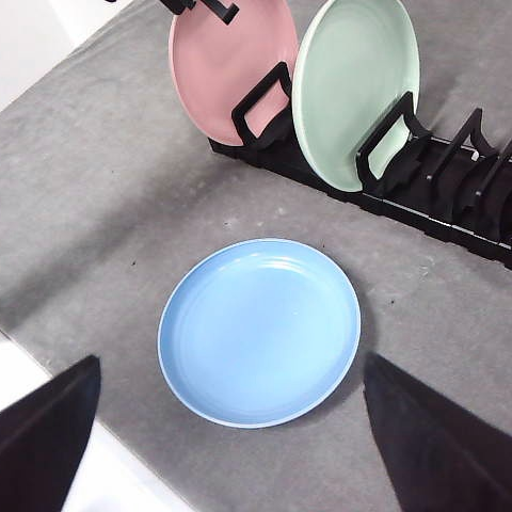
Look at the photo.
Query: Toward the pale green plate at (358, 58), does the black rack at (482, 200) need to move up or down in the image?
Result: up
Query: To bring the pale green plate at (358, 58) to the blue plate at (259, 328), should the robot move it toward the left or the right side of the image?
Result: left
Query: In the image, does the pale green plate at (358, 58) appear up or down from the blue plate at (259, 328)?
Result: up
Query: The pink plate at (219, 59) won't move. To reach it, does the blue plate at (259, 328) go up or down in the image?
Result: up
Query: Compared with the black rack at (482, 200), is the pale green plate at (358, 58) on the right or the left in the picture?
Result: left
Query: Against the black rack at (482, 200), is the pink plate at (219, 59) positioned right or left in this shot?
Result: left
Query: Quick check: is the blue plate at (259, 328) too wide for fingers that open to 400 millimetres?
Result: No.
